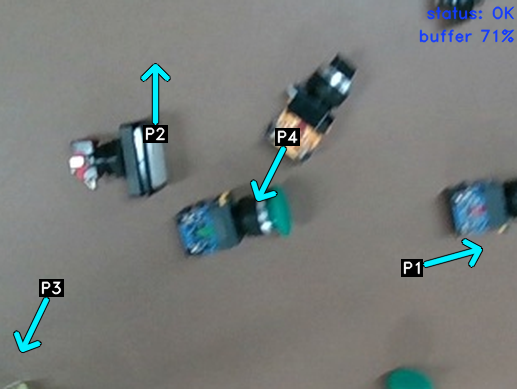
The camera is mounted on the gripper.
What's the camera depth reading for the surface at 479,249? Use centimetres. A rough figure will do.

Around 50 centimeters

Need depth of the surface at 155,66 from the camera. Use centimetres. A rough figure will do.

Around 48 centimeters

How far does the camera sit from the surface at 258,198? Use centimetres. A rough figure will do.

Around 47 centimeters

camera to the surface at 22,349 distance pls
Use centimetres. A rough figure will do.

Around 54 centimeters

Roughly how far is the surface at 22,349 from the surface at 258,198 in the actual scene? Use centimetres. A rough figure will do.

Around 23 centimeters

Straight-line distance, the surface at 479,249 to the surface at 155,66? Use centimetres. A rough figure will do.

Around 28 centimeters

